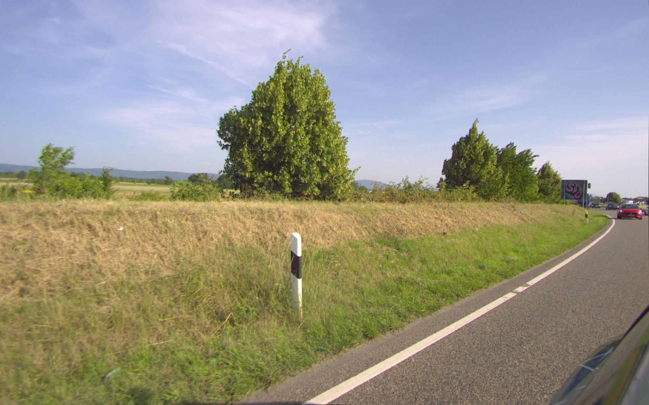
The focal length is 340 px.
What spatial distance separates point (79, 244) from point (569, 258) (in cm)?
1052

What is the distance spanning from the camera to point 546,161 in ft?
149

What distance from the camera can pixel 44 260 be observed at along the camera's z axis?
10.7 ft

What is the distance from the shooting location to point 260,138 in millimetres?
9042

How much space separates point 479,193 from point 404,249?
15.1 m

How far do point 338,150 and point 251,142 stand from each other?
2.54m

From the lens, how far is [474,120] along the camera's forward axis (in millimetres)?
21460

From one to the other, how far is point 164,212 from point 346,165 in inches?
300

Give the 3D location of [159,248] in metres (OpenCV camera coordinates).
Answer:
(-1.90, 0.57, 3.97)

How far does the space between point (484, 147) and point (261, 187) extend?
57.8 feet

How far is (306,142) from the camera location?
1024 cm

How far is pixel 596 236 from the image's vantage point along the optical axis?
47.6ft

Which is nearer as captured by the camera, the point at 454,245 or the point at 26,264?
the point at 26,264

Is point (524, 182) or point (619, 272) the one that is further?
point (524, 182)

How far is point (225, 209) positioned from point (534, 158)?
3023 cm

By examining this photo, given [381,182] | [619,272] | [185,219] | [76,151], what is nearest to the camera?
[185,219]

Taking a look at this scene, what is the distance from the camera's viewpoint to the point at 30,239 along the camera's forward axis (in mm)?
3408

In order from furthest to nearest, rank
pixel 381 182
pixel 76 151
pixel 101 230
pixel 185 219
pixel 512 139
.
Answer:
pixel 512 139 → pixel 76 151 → pixel 381 182 → pixel 185 219 → pixel 101 230

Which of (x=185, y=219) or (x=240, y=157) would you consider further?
(x=240, y=157)

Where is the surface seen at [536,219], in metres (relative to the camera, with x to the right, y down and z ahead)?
(9.83, 0.90, 15.24)

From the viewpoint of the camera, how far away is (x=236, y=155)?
31.3ft

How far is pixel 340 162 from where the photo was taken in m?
9.87

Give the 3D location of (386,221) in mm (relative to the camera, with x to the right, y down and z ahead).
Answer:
(1497, 488, 7523)
